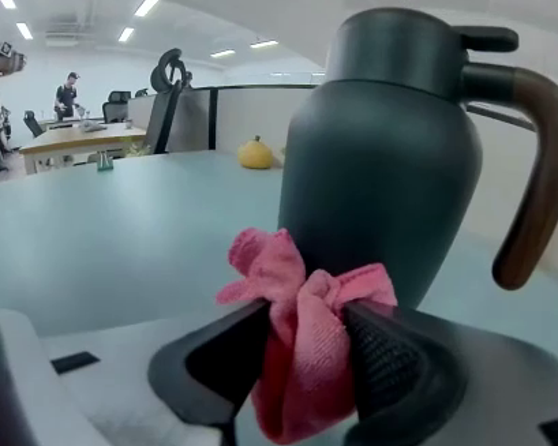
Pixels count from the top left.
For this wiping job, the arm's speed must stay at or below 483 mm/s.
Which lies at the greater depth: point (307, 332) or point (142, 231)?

point (142, 231)

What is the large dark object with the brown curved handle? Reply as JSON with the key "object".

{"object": "kettle"}

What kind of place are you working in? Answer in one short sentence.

I am in a bright, open office-like room with desks and chairs.

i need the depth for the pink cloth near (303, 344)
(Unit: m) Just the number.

0.086

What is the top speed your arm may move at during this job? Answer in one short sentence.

My arm may move at up to 483 mm/s.

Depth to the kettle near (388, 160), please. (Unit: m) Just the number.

0.078

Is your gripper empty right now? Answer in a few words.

No, it isn't.

